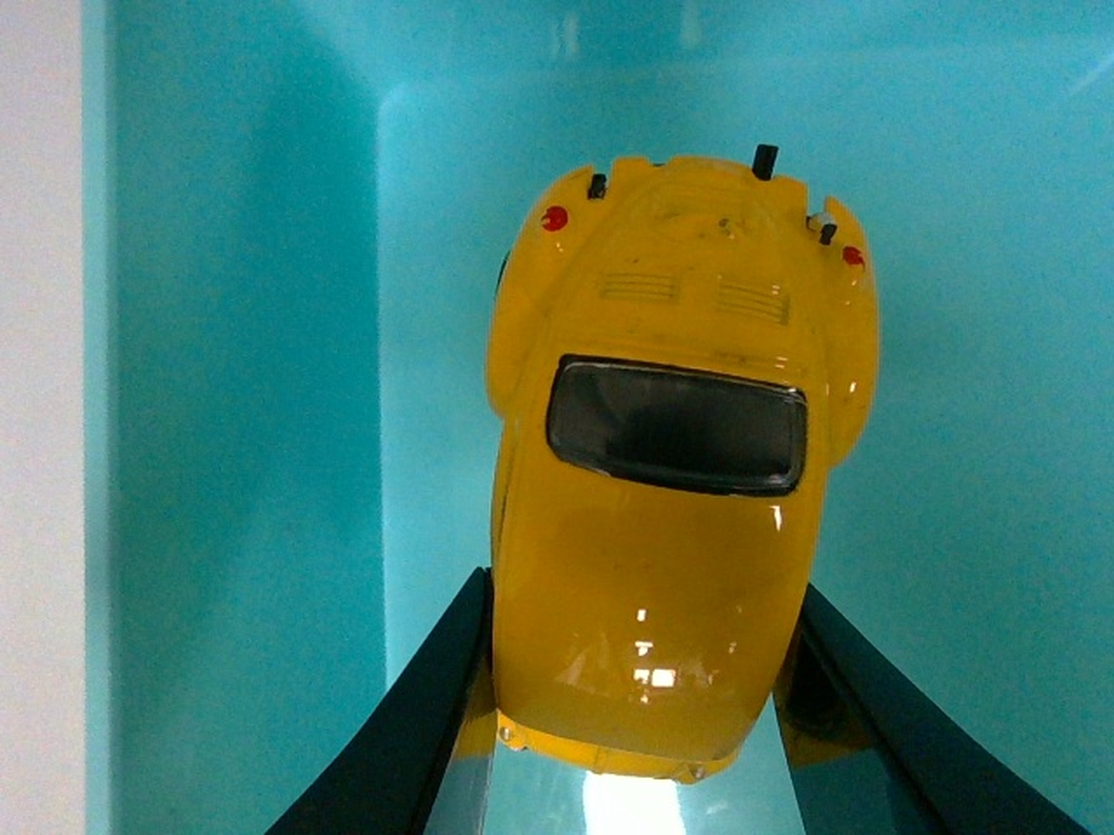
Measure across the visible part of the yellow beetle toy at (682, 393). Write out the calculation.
Real size ≈ 7.3 cm
Edges: (677, 157), (692, 780)
Apparent size = sqrt((692 - 677)^2 + (780 - 157)^2) = 623 px
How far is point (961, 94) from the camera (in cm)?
19.2
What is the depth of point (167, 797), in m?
0.115
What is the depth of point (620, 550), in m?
0.073
